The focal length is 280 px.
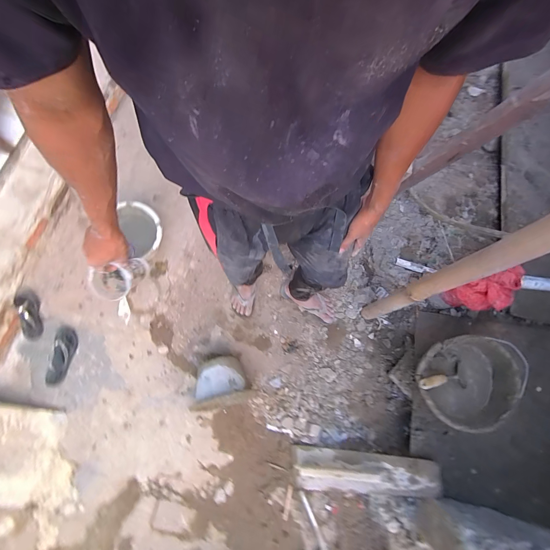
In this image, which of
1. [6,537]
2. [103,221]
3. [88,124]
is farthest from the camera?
[6,537]

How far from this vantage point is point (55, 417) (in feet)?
3.73

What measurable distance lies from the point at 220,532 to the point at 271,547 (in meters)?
0.20

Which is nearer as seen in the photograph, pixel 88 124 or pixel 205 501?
pixel 88 124

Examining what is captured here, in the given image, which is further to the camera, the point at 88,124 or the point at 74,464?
the point at 74,464

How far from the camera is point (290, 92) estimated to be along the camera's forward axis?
0.714ft

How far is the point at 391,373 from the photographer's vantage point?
1.13m

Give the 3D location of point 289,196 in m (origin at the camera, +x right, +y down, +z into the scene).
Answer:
(0.018, -0.095, 0.341)

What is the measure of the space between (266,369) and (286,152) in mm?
1070

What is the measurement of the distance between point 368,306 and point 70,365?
4.226ft

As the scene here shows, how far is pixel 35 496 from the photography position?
1.07m

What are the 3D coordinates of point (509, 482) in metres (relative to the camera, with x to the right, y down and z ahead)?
(0.780, 0.690, 0.942)

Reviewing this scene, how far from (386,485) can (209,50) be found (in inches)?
49.59

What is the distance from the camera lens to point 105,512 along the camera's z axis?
1084mm

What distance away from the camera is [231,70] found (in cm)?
18.1

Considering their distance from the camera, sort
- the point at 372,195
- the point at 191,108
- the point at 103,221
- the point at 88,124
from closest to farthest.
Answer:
the point at 191,108 → the point at 88,124 → the point at 103,221 → the point at 372,195

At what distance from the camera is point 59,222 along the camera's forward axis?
1249 mm

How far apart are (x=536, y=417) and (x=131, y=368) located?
1536 mm

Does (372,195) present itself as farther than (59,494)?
No

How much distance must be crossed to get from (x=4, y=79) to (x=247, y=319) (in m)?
1.09

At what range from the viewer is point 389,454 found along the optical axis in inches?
41.81

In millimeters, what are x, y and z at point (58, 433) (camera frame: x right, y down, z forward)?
(-858, 631, 1124)

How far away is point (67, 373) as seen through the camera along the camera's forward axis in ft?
3.88
